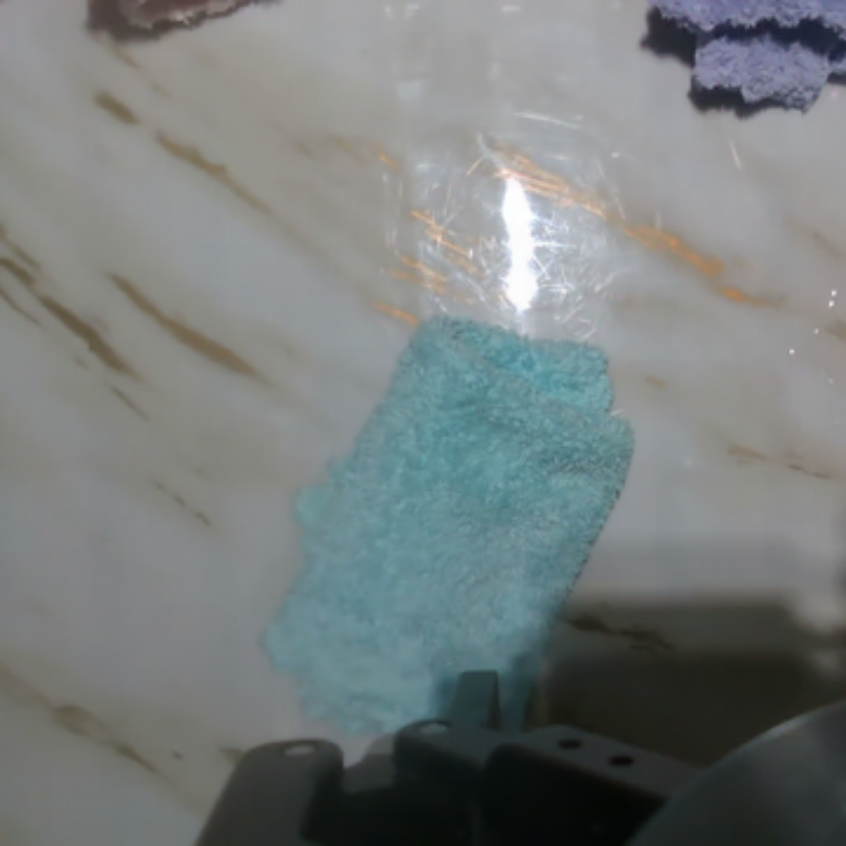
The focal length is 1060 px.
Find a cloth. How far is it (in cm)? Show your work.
Pixel: (452, 518)
Edges: (353, 732), (525, 342)
Size in the image = sqrt((525 - 353)**2 + (732 - 342)**2) = 426 px
True size ~ 16.4 cm
Distance = focal length * true size / size in the image = 1060 * 16.4 / 426 = 40.8 cm
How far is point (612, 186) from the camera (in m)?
0.43
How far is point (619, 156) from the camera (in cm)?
42.5
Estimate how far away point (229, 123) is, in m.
0.43
